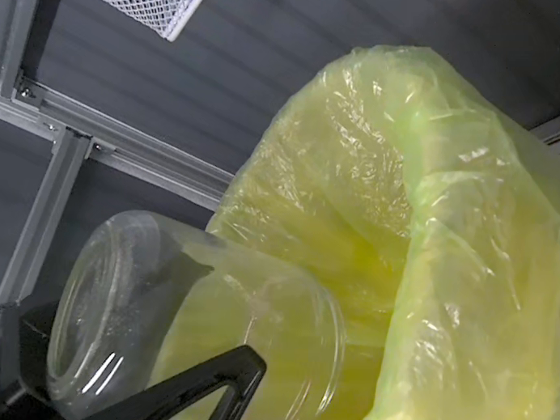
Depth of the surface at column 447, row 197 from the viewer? Close to 182 millimetres.
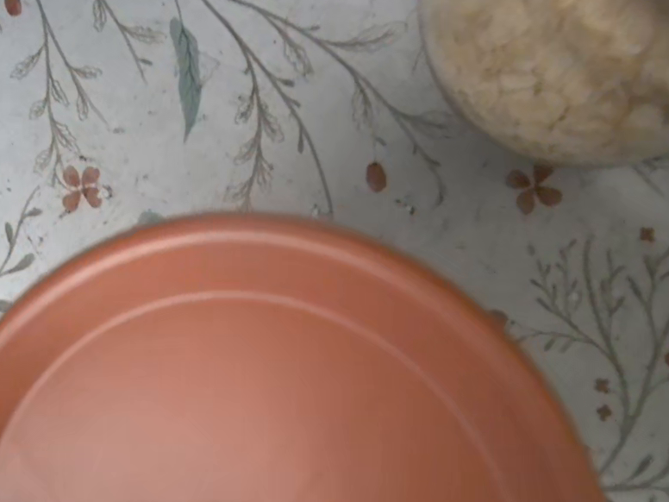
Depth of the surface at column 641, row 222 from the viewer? Close to 175 millimetres.
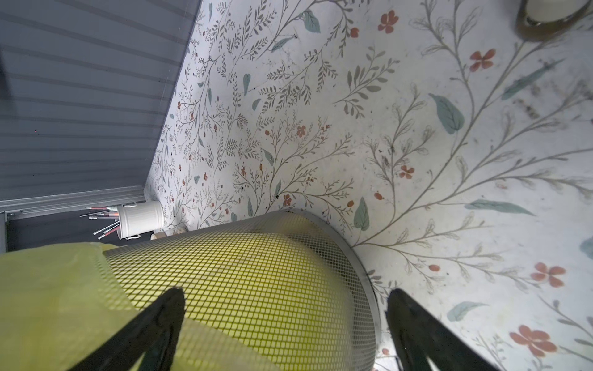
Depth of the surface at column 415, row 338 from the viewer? Close to 79 millimetres.
